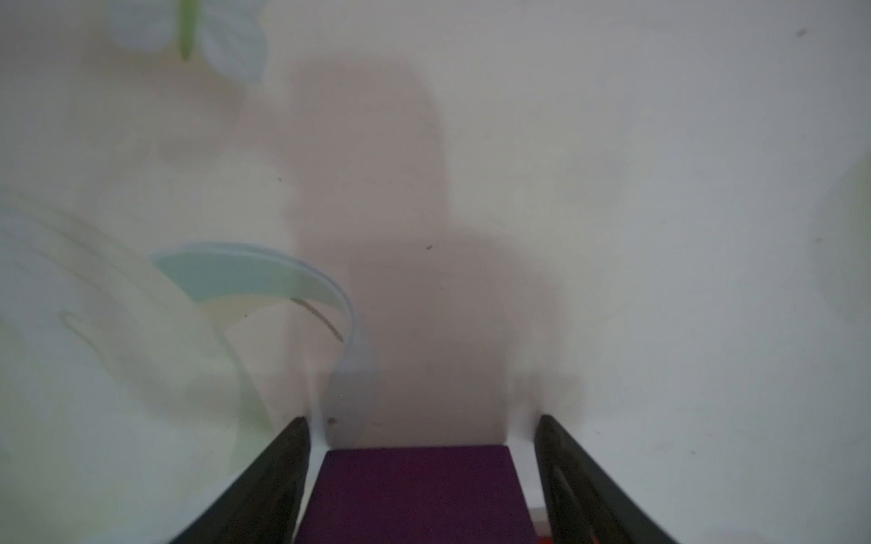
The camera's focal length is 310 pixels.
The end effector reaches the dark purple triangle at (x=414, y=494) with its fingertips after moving 3 millimetres to the left, 2 millimetres down and 15 millimetres back.
